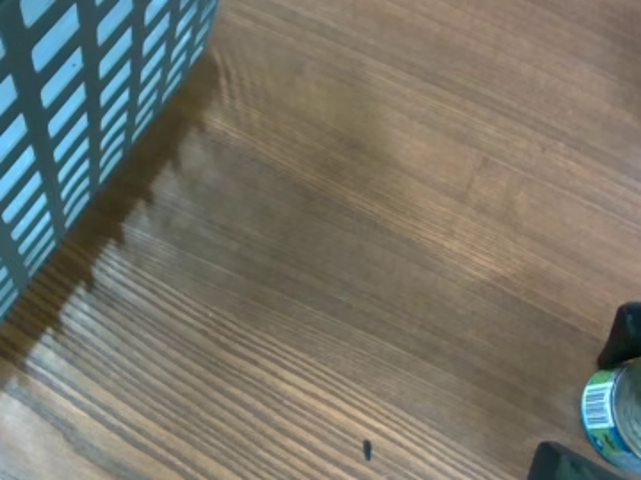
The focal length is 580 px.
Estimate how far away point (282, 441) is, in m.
0.37
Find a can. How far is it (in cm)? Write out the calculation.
Position in the image: (632, 393)
Opposite edges: (634, 361), (634, 470)
Apparent size = 470 − 361 = 109 px
Actual size ≈ 6.9 cm
Depth = focal length × actual size ÷ apparent size = 580 × 6.9 ÷ 109 = 36.7 cm
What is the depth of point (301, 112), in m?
0.46
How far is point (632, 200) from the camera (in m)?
0.47
